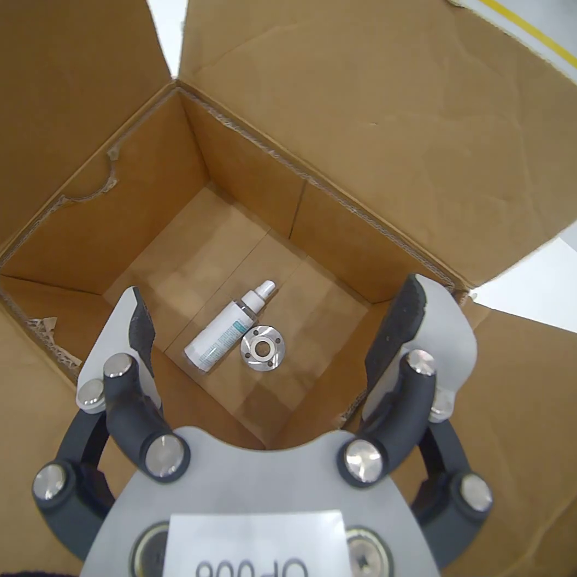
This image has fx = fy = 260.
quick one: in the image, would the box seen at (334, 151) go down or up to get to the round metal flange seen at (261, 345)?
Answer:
down
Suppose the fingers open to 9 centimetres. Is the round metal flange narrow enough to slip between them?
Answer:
yes
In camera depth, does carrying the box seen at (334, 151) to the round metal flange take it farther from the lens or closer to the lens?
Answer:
farther
